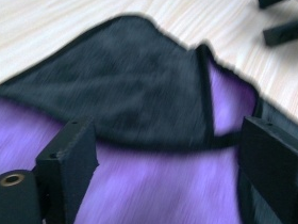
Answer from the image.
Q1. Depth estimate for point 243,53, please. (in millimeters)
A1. 271mm

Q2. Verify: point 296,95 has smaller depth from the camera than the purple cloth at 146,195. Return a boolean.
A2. false

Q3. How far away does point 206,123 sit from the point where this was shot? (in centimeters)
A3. 19.2cm

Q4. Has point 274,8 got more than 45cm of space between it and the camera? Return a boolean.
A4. false

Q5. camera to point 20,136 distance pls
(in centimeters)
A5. 15.3cm

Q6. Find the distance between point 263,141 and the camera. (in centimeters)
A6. 8.5cm

